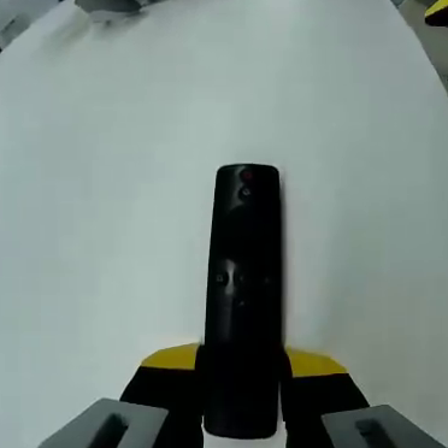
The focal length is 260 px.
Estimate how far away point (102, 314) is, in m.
0.13
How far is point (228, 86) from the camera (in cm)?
19.5
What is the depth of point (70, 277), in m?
0.14
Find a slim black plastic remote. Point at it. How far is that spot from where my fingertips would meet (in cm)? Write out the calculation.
Where the fingertips would meet: pixel (242, 318), depth: about 12.4 cm
Slim black plastic remote: pixel (242, 326), depth: about 10.7 cm
Forward = object depth - fingertip depth = 10.7 - 12.4 = -1.7 cm
Right of the fingertips: about 0.1 cm
Down from the fingertips: about -0.3 cm
Total distance = sqrt(forward^2 + right^2 + down^2) = sqrt((-1.7)^2 + 0.1^2 + (-0.3)^2) = 1.7 cm
